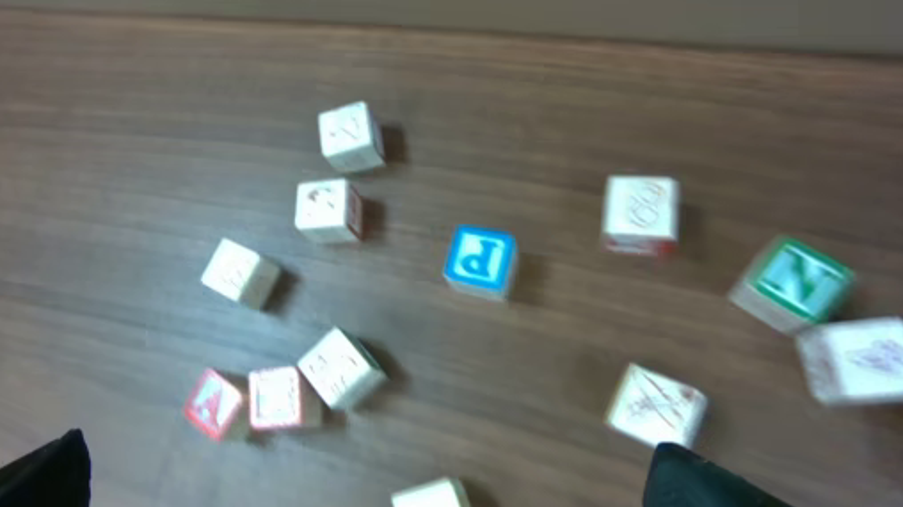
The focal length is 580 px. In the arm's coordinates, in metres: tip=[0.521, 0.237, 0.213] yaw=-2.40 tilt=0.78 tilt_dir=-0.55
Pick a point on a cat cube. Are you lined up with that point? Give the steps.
Cat cube: pixel (793, 285)
Going straight down, the gripper lands at: (484, 455)
Error right in the picture: about 0.141 m
Error up in the picture: about 0.073 m
Picture right, in the arm's axes = (cos(yaw), sin(yaw)) = (cos(-2.40), sin(-2.40)) = (-0.737, -0.675)
Picture up, in the arm's axes = (-sin(yaw), cos(yaw)) = (0.675, -0.737)
Move = error right * picture right + error up * picture up = 0.141 * (-0.737, -0.675) + 0.073 * (0.675, -0.737) = (-0.055, -0.149) m
Target = tip + move = (0.521, 0.237) + (-0.055, -0.149) = (0.466, 0.088) m
Length of the move = sqrt((-0.055)^2 + (-0.149)^2) = 0.159 m
Lined up (within 0.02 m)? 0.159 >= 0.02, so no
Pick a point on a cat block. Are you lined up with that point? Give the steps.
Cat block: pixel (655, 413)
Going straight down, the gripper lands at: (484, 455)
Error right in the picture: about 0.078 m
Error up in the picture: about 0.018 m
Picture right, in the arm's axes = (cos(yaw), sin(yaw)) = (cos(-2.40), sin(-2.40)) = (-0.737, -0.675)
Picture up, in the arm's axes = (-sin(yaw), cos(yaw)) = (0.675, -0.737)
Move = error right * picture right + error up * picture up = 0.078 * (-0.737, -0.675) + 0.018 * (0.675, -0.737) = (-0.045, -0.066) m
Target = tip + move = (0.521, 0.237) + (-0.045, -0.066) = (0.476, 0.171) m
Length of the move = sqrt((-0.045)^2 + (-0.066)^2) = 0.080 m
Lined up (within 0.02 m)? 0.080 >= 0.02, so no
